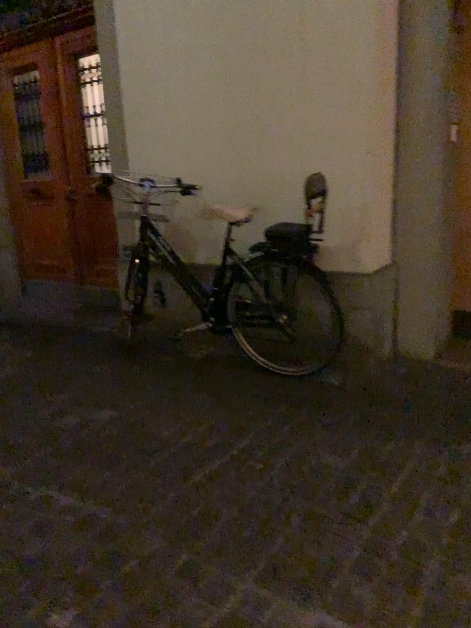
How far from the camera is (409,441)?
219 cm

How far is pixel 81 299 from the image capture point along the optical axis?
4465 mm

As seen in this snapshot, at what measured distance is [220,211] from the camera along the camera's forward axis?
2688 millimetres

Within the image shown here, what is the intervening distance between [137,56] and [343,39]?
4.46ft

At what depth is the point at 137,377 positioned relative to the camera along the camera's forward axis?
2.96m

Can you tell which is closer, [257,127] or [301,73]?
[301,73]

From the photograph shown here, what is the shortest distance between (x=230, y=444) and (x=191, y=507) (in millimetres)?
437

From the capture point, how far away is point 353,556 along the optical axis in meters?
1.58

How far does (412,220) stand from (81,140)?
104 inches

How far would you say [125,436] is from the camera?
232cm

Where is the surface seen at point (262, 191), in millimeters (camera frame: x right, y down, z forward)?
(158, -654, 2934)

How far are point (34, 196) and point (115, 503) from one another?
3474 mm

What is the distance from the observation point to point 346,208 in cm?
268

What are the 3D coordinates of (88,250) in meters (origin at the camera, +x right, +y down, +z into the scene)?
(-1.21, -0.47, 4.30)

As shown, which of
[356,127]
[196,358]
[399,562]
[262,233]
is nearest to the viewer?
[399,562]

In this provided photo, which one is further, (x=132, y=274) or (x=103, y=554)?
(x=132, y=274)

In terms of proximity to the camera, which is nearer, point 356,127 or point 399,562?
point 399,562

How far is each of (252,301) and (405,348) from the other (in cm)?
92

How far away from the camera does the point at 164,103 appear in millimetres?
3174

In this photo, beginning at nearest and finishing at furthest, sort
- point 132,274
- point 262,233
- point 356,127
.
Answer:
point 356,127 → point 262,233 → point 132,274

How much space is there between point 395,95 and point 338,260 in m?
0.92

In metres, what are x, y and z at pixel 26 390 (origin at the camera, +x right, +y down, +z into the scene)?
(-1.13, 0.45, 2.83)

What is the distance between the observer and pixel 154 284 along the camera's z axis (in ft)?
11.8
